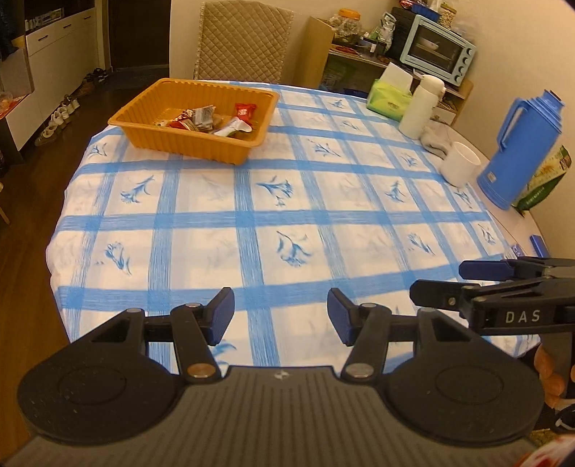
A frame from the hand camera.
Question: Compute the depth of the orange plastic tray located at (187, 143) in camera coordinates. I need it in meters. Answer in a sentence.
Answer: The orange plastic tray located at (187, 143) lies at roughly 0.395m from the camera.

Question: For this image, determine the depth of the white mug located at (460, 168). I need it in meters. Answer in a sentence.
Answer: From where the picture was taken, the white mug located at (460, 168) is about 0.513m away.

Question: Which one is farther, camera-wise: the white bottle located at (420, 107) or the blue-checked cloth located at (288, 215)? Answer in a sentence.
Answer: Of the two, the white bottle located at (420, 107) and the blue-checked cloth located at (288, 215), the farther is the white bottle.

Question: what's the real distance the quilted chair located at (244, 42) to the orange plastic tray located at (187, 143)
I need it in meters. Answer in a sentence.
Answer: A string stretched from the quilted chair located at (244, 42) to the orange plastic tray located at (187, 143) would measure 0.973m.

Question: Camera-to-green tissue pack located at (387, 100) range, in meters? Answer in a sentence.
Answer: From the lens, the green tissue pack located at (387, 100) is about 0.663m away.

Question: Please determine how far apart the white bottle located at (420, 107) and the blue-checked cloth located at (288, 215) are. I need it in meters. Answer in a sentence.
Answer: The distance of the white bottle located at (420, 107) from the blue-checked cloth located at (288, 215) is about 0.493m.

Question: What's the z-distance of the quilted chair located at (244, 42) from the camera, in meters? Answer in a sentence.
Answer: The quilted chair located at (244, 42) has a depth from the camera of 1.018m.

